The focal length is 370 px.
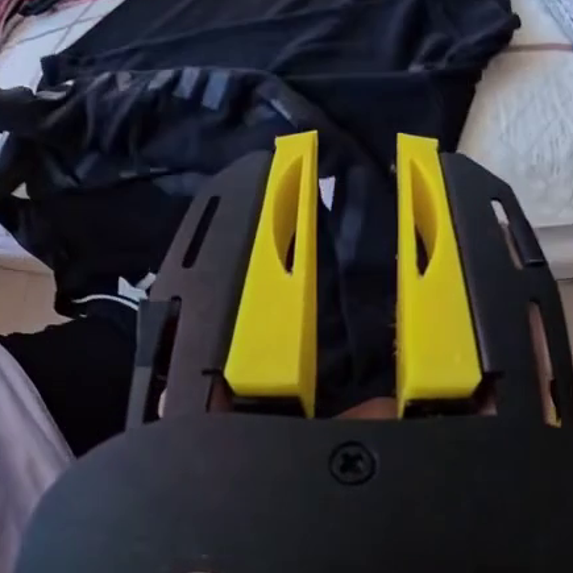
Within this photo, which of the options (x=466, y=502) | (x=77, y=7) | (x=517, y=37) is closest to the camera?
(x=466, y=502)

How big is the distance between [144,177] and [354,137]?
9.62 inches

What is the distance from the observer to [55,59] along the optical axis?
1.489 feet

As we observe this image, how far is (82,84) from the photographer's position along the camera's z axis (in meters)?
0.405

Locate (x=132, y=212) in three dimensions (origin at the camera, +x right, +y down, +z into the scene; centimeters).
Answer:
(-19.2, -8.1, 43.3)

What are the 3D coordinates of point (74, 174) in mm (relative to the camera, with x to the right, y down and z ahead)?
(-281, -126, 429)

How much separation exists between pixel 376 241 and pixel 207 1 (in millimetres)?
445

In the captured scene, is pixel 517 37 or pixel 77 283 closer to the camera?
pixel 517 37

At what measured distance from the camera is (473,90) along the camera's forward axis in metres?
0.299

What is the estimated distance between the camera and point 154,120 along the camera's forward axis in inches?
15.24

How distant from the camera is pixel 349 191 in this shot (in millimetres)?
336

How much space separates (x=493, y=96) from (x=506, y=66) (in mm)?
50

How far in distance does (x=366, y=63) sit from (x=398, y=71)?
0.122ft

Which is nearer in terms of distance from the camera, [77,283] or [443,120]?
[443,120]

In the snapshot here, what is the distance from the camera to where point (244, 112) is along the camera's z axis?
359 millimetres

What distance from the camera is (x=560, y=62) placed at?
10.79 inches

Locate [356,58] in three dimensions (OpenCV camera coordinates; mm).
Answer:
(70, -244, 339)

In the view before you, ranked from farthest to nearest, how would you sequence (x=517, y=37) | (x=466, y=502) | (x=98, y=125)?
(x=98, y=125) → (x=517, y=37) → (x=466, y=502)

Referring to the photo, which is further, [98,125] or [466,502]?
[98,125]

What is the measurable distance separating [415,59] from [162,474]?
1.338 feet

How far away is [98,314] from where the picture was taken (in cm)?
44.5

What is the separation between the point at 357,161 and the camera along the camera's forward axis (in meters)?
0.329

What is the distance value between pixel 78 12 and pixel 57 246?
20.56 inches
